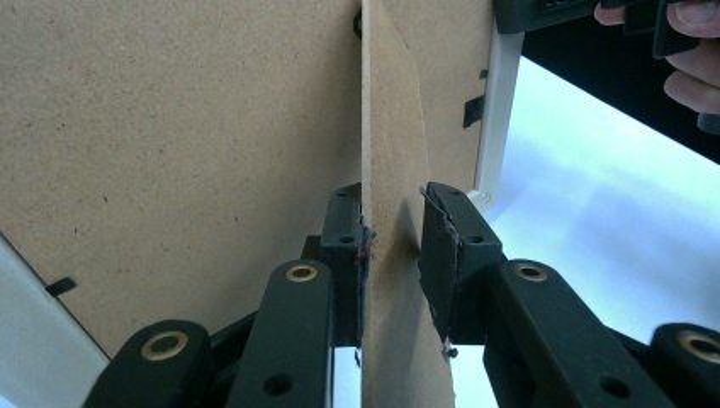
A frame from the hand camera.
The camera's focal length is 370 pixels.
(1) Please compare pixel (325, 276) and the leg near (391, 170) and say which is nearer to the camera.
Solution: pixel (325, 276)
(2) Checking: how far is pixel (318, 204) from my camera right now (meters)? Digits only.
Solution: 0.175
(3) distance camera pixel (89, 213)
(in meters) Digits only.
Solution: 0.118
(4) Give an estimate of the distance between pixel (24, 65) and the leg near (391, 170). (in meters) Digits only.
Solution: 0.102
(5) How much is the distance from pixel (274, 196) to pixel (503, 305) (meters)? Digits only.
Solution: 0.114
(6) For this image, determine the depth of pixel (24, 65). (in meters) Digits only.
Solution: 0.097
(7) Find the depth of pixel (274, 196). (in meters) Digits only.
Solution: 0.158
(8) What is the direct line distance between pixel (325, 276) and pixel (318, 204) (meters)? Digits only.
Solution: 0.108
